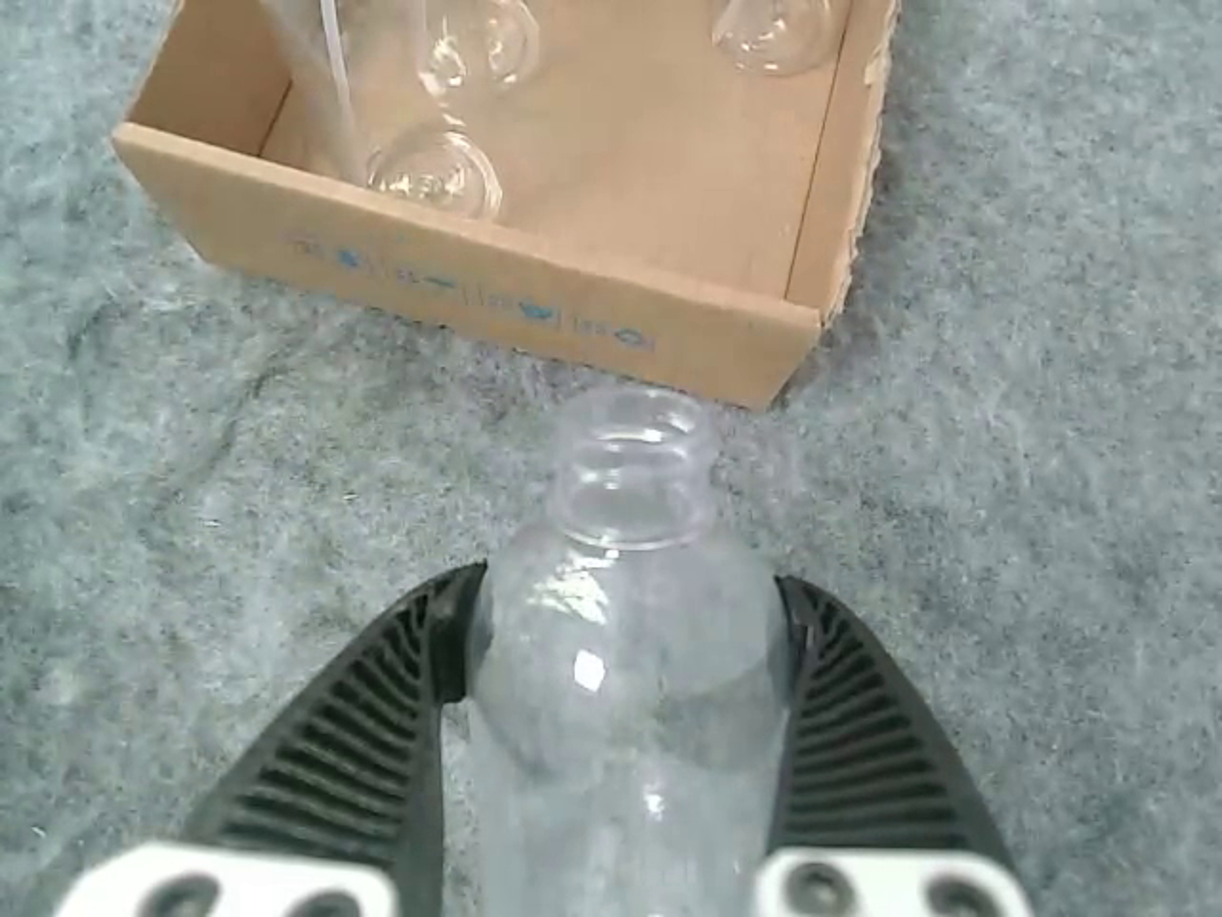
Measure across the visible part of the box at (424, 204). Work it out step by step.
Actual size ~ 16.3 cm
Endpoints: (157, 204), (867, 204)
Apparent size = 867 - 157 = 710 px
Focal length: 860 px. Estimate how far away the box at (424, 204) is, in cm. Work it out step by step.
Depth = focal length * actual size / apparent size = 860 * 16.3 / 710 = 19.7 cm
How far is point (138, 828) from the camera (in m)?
0.191
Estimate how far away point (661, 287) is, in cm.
17.2
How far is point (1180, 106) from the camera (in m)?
0.253
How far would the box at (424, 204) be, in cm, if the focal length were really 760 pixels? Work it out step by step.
Depth = focal length * actual size / apparent size = 760 * 16.3 / 710 = 17.4 cm
